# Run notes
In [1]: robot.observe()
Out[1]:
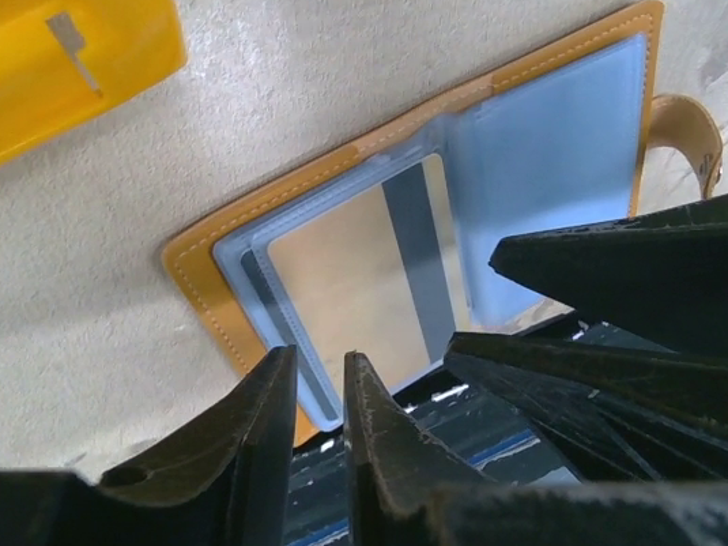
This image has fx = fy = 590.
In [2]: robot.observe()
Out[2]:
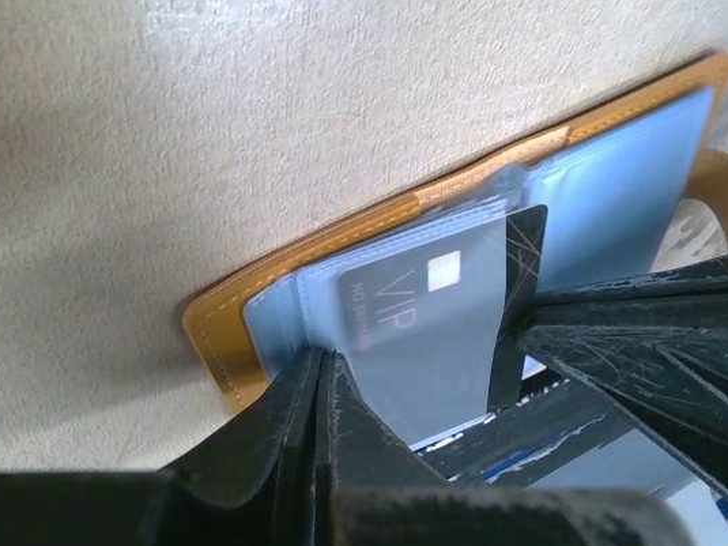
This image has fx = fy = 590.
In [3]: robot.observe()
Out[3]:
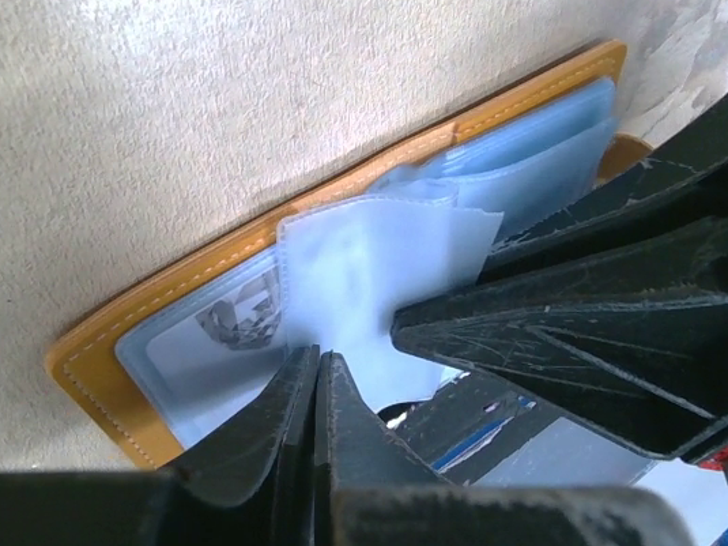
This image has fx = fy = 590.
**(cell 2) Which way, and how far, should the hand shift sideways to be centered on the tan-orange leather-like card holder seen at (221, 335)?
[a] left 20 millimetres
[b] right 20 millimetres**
[a] left 20 millimetres

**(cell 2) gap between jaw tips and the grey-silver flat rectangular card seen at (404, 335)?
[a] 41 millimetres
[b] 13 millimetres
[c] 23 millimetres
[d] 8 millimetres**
[c] 23 millimetres

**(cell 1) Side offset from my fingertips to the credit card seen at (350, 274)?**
right 8 millimetres

